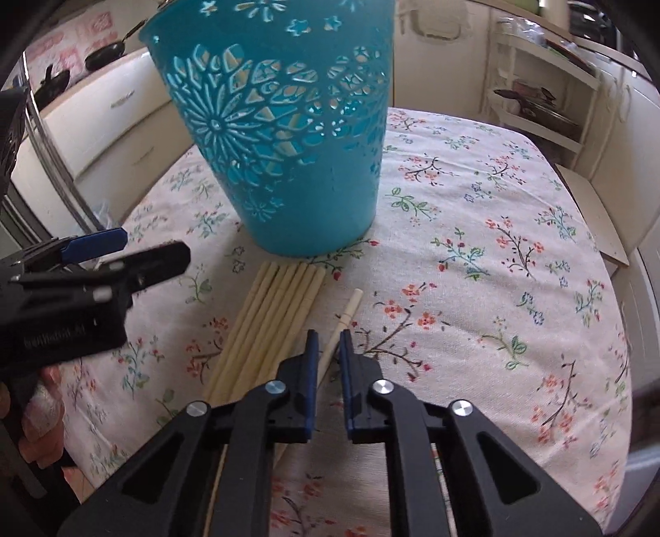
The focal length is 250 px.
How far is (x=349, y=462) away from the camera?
9.3cm

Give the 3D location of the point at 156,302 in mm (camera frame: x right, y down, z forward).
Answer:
(-127, 19, 154)

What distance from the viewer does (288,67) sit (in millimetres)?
64

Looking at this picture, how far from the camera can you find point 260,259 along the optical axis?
0.17 m

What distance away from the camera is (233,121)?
8.0cm

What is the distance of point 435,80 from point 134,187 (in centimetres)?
139.5

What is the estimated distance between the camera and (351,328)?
13.3 centimetres

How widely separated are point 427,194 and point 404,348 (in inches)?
5.01

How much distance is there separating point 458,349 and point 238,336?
0.394 feet

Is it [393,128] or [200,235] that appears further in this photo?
[393,128]

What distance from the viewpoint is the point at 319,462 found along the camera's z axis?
94 mm

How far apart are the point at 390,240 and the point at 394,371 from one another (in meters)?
0.09

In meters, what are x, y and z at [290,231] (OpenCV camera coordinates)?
(-0.023, -0.026, 0.142)

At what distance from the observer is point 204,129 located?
8.6cm

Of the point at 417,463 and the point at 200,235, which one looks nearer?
the point at 417,463

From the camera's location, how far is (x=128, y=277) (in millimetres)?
78

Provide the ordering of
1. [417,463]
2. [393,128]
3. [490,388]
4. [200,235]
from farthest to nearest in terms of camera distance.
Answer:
[393,128]
[200,235]
[490,388]
[417,463]

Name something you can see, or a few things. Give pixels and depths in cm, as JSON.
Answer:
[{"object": "teal perforated plastic basket", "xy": [281, 136], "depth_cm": 8.9}]
